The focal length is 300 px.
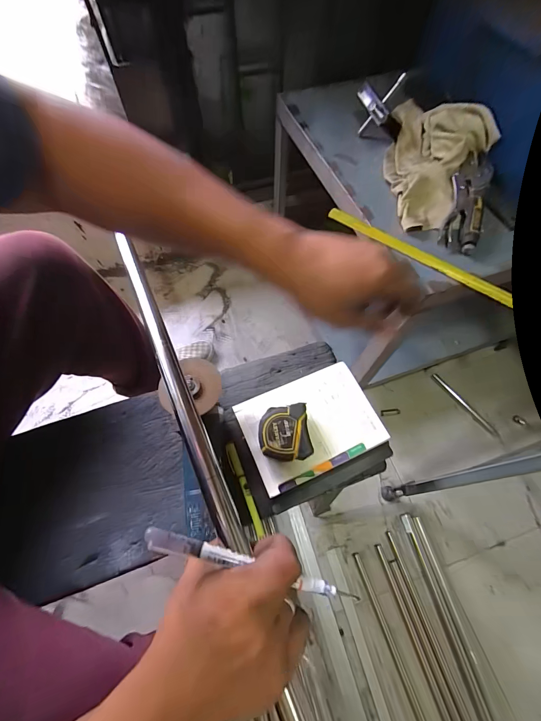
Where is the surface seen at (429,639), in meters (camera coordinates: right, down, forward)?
(0.351, 0.616, 0.671)

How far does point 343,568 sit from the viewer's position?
29.66 inches

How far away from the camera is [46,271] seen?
419mm

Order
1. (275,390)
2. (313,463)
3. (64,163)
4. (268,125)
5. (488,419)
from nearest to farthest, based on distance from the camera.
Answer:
(64,163), (313,463), (275,390), (488,419), (268,125)

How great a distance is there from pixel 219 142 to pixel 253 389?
1.011 meters

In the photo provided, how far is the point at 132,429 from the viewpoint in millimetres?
498

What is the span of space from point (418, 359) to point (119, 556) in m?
0.796

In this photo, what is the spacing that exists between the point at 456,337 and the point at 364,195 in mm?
502

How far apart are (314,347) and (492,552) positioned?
0.712 m

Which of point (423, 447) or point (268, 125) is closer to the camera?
point (423, 447)

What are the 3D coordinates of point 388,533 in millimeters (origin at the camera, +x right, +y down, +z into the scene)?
(301, 443, 777)

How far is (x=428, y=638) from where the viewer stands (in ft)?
2.203

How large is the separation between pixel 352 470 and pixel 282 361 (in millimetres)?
216

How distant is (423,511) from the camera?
789 mm

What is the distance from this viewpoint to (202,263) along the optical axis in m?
1.146

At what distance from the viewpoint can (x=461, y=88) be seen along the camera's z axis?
1.856ft

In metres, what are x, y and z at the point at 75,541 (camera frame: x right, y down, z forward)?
(-0.277, 0.258, 0.428)

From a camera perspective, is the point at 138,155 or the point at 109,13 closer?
the point at 138,155

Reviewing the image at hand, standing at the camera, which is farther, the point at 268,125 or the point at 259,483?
the point at 268,125

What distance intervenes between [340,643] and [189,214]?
2.958 ft

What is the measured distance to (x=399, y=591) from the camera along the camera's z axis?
28.32 inches

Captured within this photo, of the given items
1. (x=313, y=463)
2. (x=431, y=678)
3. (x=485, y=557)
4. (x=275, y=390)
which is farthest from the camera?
(x=485, y=557)

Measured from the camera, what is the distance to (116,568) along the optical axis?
41.1 cm
